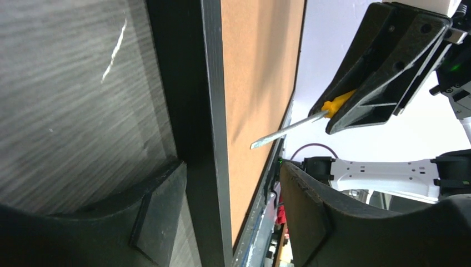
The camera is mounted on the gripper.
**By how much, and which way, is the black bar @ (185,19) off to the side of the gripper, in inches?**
0.7 inches left

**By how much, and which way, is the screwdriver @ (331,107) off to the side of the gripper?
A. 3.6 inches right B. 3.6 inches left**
A. 3.6 inches right

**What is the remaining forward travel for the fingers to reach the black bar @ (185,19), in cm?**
1.5 centimetres

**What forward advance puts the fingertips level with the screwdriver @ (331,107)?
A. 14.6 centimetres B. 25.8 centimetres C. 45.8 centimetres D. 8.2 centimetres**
D. 8.2 centimetres

